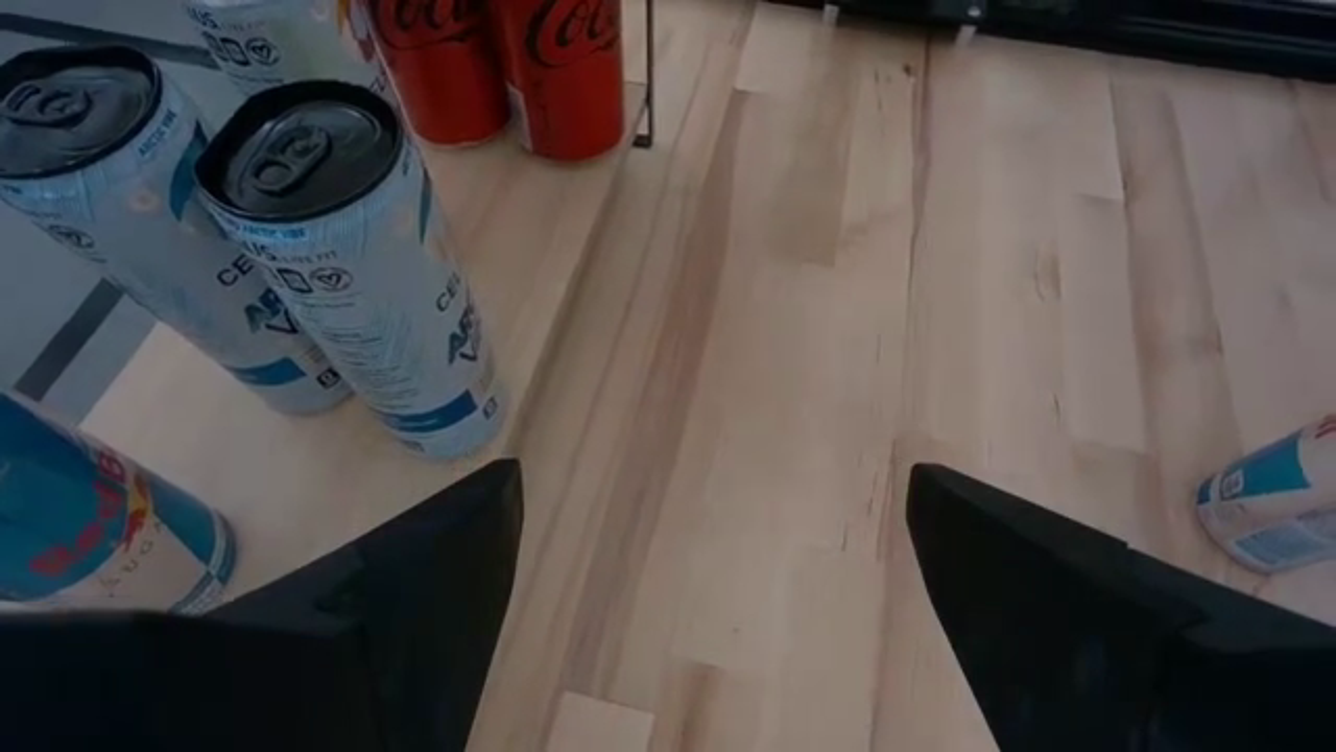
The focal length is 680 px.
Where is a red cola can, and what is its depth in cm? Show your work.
Location: (550, 55)
Edge pixels: (507, 82), (620, 76)
Apparent size = √((620 - 507)² + (82 - 76)²) = 113 px
Actual size ≈ 6.1 cm
Depth = focal length · actual size / apparent size = 680 · 6.1 / 113 = 36.7 cm
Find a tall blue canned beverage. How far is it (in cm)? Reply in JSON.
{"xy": [307, 170], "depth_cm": 17.8}
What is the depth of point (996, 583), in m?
0.085
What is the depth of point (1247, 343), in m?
0.396
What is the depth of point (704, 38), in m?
0.536
